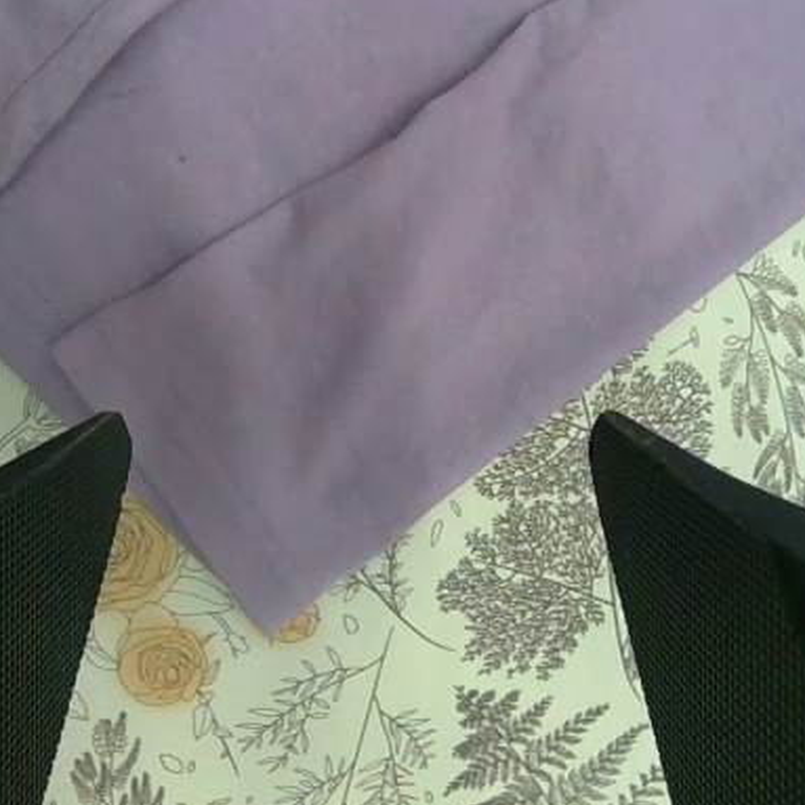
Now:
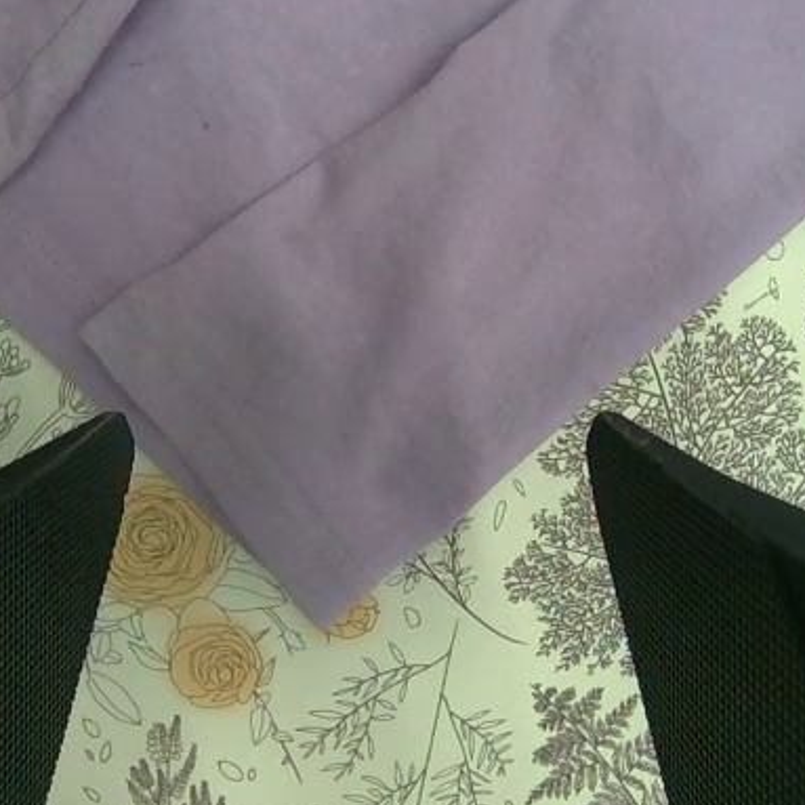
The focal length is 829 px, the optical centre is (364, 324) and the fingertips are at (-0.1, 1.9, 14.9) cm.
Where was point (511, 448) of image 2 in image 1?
[452, 473]
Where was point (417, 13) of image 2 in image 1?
[389, 66]
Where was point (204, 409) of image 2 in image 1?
[166, 427]
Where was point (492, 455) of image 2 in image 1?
[434, 478]
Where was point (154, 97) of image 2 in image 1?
[133, 129]
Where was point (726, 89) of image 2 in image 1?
[665, 156]
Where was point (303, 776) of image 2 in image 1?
[240, 769]
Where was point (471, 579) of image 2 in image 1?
[407, 590]
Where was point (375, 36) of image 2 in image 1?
[348, 85]
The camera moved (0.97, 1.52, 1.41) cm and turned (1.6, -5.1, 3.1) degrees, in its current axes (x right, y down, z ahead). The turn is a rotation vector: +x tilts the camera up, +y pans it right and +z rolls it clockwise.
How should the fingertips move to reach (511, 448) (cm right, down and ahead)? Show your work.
Same point in image 1: (452, 473)
Lens distortion: small
Without the rotation = (452, 473) rotated by (-1.6, 5.1, -3.1) degrees = (537, 492)
Disparity in y = 492 - 448 = 44 px
Pixels from centre = 492 - 324 = 168 px
Depth = (focal length * move down - pixels from centre * move ahead) / disparity = (829 * 1.52 - 168 * 1.41) / 44 = (1260.08 - 236.88) / 44 = 1023.2 / 44 = 23.3 cm
Right of the camera = (x - centre x) * depth / focal length = (511 - 364) * 23.3 / 829 = 4.1 cm
Down from the camera = (y - centre y) * depth / focal length = (448 - 324) * 23.3 / 829 = 3.5 cm
From the fingertips = (right, down, depth) - fingertips = (4.1, 3.5, 23.3) - (-0.1, 1.9, 14.9) = (4.2, 1.6, 8.4) cm
Between the fingers? no
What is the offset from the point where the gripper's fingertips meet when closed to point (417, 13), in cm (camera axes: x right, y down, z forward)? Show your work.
Same point in image 1: (389, 66)
Lens distortion: small
Without the rotation = (389, 66) rotated by (-1.6, 5.1, -3.1) degrees = (449, 87)
Disparity in y = 87 - 13 = 74 px
Pixels from centre = 87 - 324 = -237 px
Depth = (focal length * move down - pixels from centre * move ahead) / disparity = (829 * 1.52 - (-237) * 1.41) / 74 = (1260.08 - (-334.17)) / 74 = 1594.25 / 74 = 21.5 cm
Right of the camera = (x - centre x) * depth / focal length = (417 - 364) * 21.5 / 829 = 1.4 cm
Down from the camera = (y - centre y) * depth / focal length = (13 - 324) * 21.5 / 829 = -8.1 cm
From the fingertips = (right, down, depth) - fingertips = (1.4, -8.1, 21.5) - (-0.1, 1.9, 14.9) = (1.5, -10.0, 6.6) cm
Between the fingers? no
